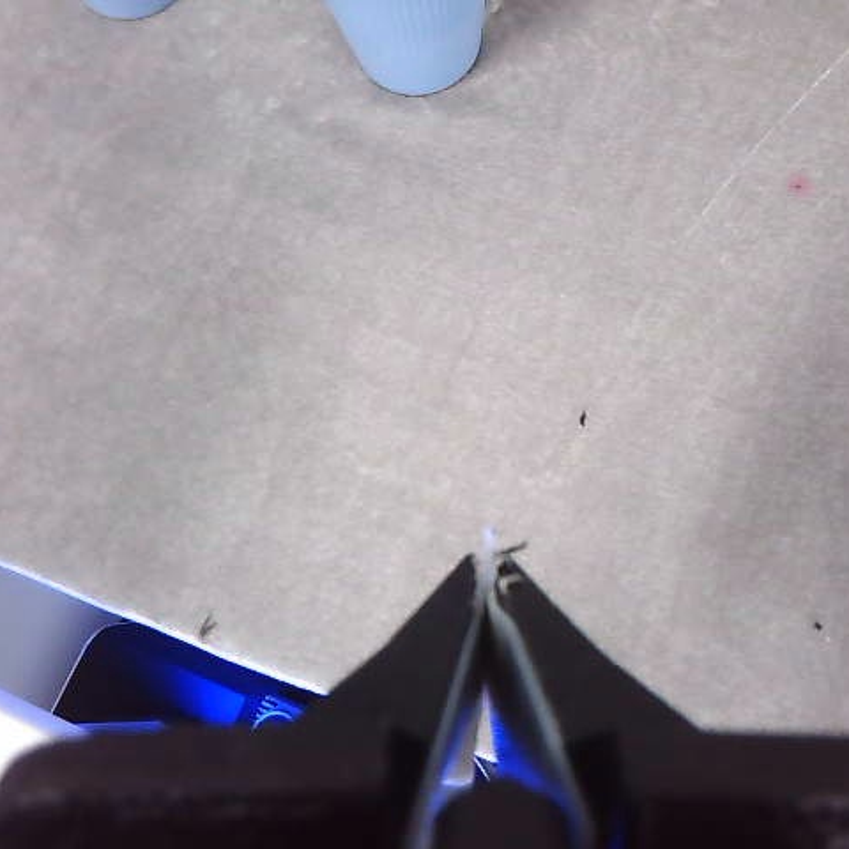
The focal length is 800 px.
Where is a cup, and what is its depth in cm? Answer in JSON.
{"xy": [414, 45], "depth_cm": 30.6}
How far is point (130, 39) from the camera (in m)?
0.36
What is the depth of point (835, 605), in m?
0.29
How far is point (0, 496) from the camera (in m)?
0.32
